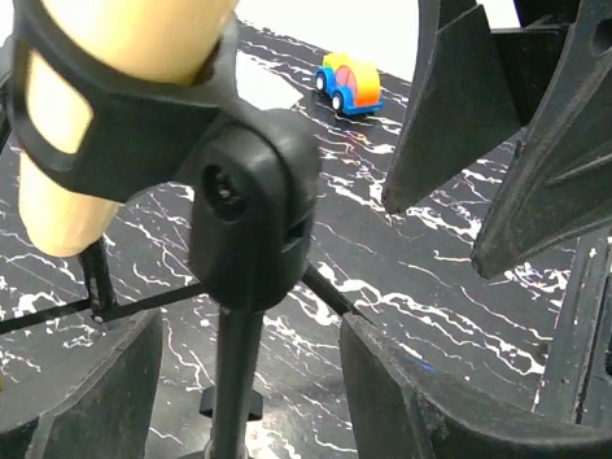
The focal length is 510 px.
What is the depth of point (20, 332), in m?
0.398
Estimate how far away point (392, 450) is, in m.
0.095
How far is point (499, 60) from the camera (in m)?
0.229
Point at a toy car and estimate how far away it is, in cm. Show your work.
Position in the image: (350, 82)
Edges: (348, 57), (348, 114)
Size in the image = 114 - 57 = 57 px
Real size ≈ 7.1 cm
Depth = focal length × real size / size in the image = 510 × 7.1 / 57 = 63.5 cm
